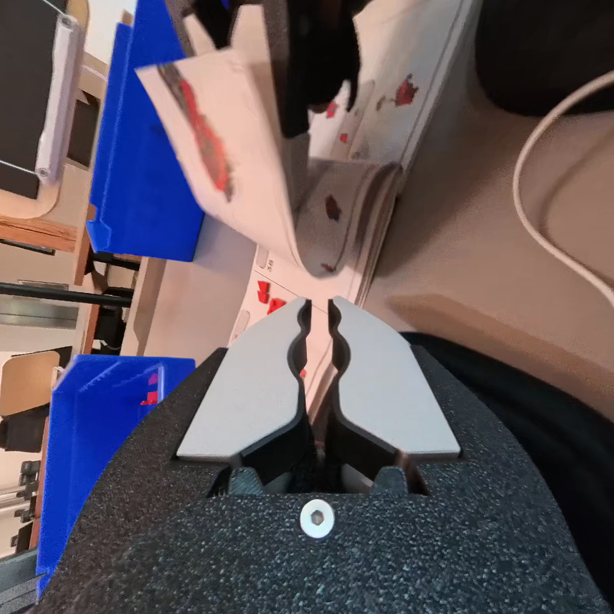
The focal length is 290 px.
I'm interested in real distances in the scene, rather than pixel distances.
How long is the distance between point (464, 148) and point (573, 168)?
4.5cm

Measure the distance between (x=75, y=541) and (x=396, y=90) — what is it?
220 millimetres

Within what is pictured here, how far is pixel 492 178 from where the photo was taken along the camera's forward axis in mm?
120

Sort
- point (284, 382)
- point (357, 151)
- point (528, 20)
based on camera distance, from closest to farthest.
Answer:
point (284, 382), point (528, 20), point (357, 151)

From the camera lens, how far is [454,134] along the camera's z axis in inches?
5.35

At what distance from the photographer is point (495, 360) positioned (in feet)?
0.342

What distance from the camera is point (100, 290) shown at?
1.623 metres

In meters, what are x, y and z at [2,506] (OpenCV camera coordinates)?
(-4.333, 2.895, 4.159)

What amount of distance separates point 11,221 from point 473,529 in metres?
2.931

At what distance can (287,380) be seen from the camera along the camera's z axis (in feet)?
0.268

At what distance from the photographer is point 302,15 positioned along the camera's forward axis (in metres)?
0.099

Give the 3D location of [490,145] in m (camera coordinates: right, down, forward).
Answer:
(0.079, -0.068, 0.123)

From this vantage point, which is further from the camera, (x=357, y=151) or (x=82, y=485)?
(x=82, y=485)

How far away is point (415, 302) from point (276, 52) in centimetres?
11.3

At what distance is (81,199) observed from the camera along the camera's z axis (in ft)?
12.312

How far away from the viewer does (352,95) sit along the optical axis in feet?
0.495

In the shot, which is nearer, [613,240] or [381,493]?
[381,493]

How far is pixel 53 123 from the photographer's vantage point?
1.375 feet

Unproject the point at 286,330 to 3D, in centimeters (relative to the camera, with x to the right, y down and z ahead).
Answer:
(-0.7, 0.9, 10.4)

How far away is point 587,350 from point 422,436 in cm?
7.0

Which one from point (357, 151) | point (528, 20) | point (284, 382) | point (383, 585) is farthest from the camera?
point (357, 151)

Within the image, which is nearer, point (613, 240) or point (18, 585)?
point (613, 240)

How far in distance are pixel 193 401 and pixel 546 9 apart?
0.563ft
